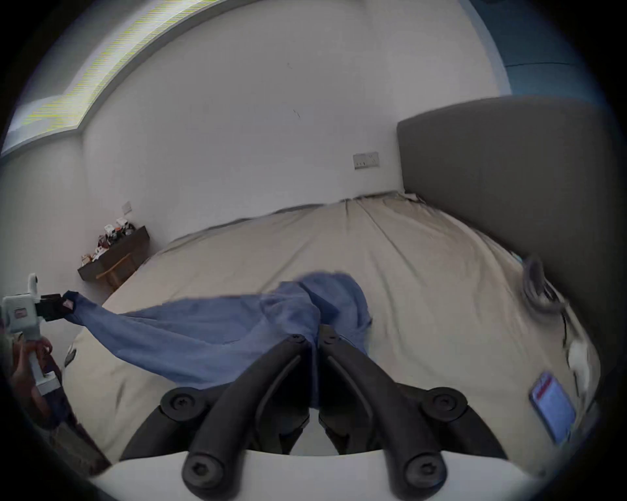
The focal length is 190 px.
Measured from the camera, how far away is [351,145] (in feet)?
3.450

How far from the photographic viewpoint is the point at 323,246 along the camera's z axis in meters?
0.666

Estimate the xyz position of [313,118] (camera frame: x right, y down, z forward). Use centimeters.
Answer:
(-0.2, -82.4, 96.6)

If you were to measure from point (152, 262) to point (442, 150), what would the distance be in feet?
5.775

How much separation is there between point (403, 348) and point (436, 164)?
0.829m

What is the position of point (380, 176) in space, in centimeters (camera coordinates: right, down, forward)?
(45.4, -50.6, 114.6)

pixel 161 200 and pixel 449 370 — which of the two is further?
pixel 161 200

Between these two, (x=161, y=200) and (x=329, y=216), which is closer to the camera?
(x=329, y=216)

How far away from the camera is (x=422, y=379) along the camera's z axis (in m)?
0.211

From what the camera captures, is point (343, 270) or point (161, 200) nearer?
point (343, 270)

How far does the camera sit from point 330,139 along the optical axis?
3.394 ft

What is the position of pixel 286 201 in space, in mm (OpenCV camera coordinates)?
(-183, -341, 1229)

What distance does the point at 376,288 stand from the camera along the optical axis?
422 mm

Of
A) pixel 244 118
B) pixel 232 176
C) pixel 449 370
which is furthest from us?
pixel 232 176

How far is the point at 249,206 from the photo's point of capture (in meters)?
1.240

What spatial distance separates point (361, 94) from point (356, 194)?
2.272 feet

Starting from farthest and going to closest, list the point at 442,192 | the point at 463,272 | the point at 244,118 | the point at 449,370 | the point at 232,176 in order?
the point at 232,176, the point at 244,118, the point at 442,192, the point at 463,272, the point at 449,370

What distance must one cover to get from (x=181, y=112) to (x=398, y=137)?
1.529 meters

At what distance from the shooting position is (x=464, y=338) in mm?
241

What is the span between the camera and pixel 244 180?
3.772 feet

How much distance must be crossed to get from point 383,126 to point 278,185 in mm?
809

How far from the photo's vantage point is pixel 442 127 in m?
0.540

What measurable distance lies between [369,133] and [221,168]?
1.017 metres
